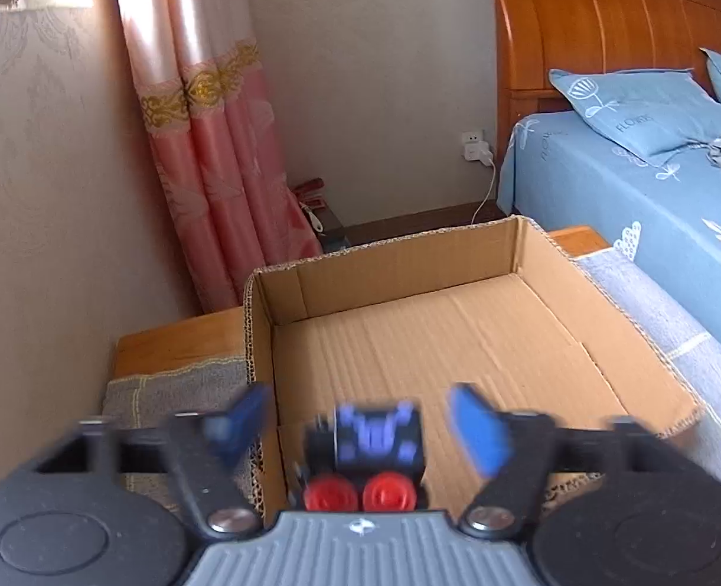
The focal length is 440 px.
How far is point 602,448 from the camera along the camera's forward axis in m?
0.078

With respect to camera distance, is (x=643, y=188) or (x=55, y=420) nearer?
(x=55, y=420)

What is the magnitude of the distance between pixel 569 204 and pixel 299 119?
2.680 feet

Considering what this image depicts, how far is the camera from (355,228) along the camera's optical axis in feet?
4.988

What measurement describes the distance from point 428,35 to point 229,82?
0.833 meters

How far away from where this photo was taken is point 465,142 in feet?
4.669

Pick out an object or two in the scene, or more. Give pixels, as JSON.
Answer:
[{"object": "small toy car", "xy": [366, 457]}]

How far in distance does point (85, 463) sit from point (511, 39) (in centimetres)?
134.4

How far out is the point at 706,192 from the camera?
75.2cm

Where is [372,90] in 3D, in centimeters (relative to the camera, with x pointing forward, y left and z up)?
(125.7, -3.8, 62.3)

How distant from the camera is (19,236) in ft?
0.884

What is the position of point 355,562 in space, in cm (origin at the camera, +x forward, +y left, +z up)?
(5.0, 0.1, -3.5)

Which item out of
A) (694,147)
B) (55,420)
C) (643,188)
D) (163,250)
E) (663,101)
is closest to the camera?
(55,420)

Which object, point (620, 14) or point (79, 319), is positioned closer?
point (79, 319)

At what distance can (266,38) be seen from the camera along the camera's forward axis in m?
1.094

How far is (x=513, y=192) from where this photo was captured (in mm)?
1290

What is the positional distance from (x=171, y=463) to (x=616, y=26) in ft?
5.354

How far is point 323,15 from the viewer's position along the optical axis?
1090 mm
